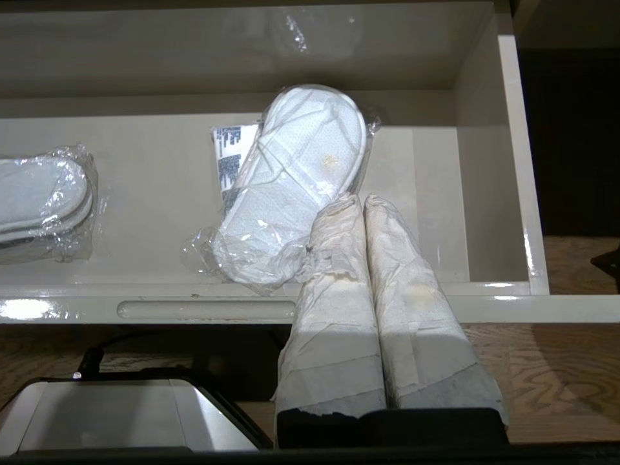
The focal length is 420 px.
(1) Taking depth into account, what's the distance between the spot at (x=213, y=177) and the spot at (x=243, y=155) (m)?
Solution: 0.062 meters
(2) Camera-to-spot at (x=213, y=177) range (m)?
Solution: 0.534 meters
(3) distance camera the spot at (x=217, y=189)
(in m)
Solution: 0.530 meters
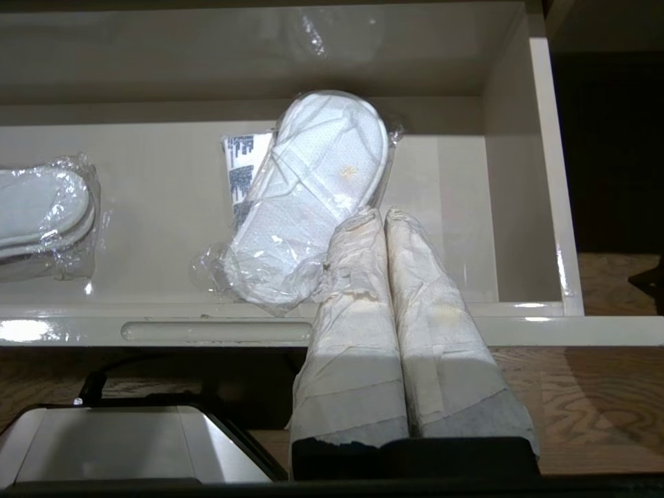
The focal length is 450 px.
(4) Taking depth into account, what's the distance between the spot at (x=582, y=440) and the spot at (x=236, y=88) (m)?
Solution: 0.814 meters
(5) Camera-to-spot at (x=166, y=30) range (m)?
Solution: 0.440 meters
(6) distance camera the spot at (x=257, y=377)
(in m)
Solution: 0.840 meters
